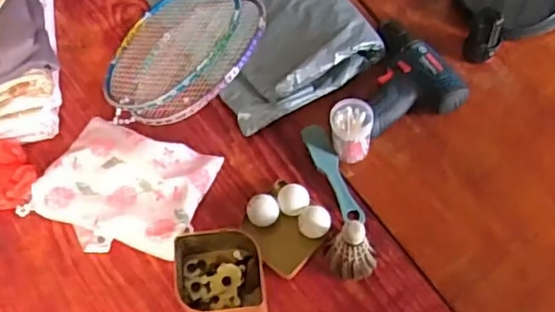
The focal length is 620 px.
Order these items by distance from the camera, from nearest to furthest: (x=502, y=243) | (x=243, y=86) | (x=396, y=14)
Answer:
(x=502, y=243) < (x=243, y=86) < (x=396, y=14)

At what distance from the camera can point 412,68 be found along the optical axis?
0.84 meters

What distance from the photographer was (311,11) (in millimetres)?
898

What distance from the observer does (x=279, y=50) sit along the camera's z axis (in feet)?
2.99

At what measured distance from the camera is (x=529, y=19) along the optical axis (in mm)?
888

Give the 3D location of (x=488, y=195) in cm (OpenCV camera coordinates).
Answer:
(27.2, 5.1, 78.5)

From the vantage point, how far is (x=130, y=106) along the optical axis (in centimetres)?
84.9

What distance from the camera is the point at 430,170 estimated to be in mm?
792

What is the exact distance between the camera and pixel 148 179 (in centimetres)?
79.0

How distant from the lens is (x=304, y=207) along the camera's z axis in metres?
0.76

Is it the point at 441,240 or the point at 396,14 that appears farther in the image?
the point at 396,14

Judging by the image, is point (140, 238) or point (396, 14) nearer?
point (140, 238)

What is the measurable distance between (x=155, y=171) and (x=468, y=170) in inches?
16.06

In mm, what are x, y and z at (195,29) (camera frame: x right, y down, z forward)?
(-118, -182, 913)

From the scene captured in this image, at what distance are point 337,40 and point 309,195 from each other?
0.720ft

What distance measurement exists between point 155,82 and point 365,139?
1.007 ft

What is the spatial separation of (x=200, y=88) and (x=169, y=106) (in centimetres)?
4.6

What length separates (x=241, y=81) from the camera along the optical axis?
852 mm

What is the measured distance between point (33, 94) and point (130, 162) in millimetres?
157

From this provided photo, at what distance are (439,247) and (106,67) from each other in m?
0.54

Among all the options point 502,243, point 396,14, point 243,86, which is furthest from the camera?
point 396,14

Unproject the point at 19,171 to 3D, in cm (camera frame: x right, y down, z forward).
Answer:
(-33.0, 2.1, 81.7)
